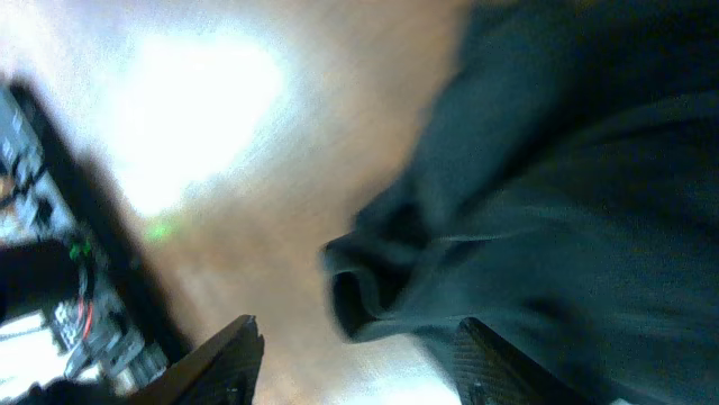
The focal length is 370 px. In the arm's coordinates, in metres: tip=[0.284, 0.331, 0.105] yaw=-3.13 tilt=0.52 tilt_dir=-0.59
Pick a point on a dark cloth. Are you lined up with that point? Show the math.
Dark cloth: at (540, 228)
Spot straight below the gripper: (447, 238)
Offset right in the image ≈ 0.044 m
Offset up in the image ≈ 0.013 m
Image right, in the arm's axes = (cos(yaw), sin(yaw)) = (cos(-3.13), sin(-3.13)) = (-1.000, -0.012)
Image up, in the arm's axes = (-sin(yaw), cos(yaw)) = (0.012, -1.000)
Move = offset right * image right + offset up * image up = 0.044 * (-1.000, -0.012) + 0.013 * (0.012, -1.000) = (-0.044, -0.014) m
New position = tip + move = (0.284, 0.331) + (-0.044, -0.014) = (0.240, 0.317) m
Length of the move = sqrt((-0.044)^2 + (-0.014)^2) = 0.046 m
Lined up (within 0.02 m)? 0.046 >= 0.02, so no
